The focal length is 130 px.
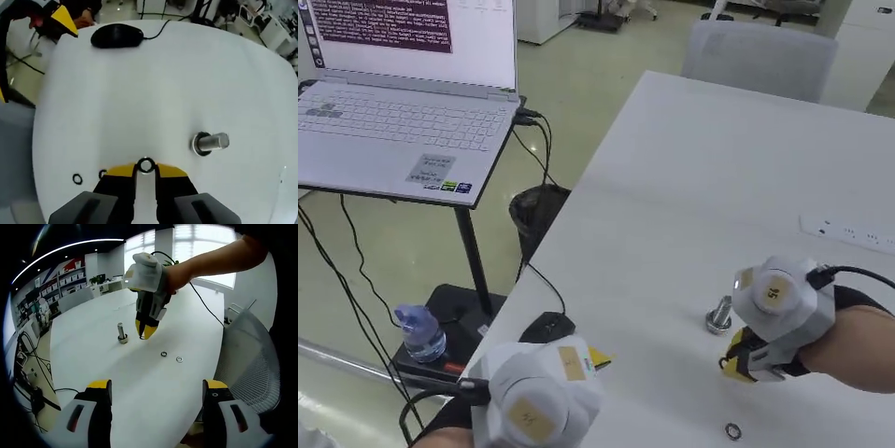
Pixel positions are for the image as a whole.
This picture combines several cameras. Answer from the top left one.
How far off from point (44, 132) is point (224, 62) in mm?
392

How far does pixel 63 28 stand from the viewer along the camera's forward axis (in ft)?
0.31

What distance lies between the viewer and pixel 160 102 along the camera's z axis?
19.2cm

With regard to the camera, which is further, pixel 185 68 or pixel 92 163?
pixel 185 68

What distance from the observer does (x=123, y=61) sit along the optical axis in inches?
8.32

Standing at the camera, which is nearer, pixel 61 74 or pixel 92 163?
pixel 92 163

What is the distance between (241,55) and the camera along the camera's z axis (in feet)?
0.81

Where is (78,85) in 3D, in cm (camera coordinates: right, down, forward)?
(-12.3, -4.7, 19.3)

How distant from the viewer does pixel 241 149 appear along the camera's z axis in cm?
17.5

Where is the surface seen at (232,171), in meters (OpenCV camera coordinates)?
(0.146, 0.101, 0.163)

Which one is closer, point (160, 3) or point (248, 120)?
point (248, 120)

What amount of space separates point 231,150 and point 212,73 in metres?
0.15

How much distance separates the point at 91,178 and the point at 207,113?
0.677ft

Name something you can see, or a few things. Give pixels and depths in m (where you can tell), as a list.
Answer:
- upright bolt (210, 141): 0.131 m
- small washer (146, 166)

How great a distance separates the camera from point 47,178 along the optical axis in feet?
0.46

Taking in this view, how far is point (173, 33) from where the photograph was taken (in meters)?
0.24

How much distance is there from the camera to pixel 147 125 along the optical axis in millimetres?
180

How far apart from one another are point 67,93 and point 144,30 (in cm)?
20.9
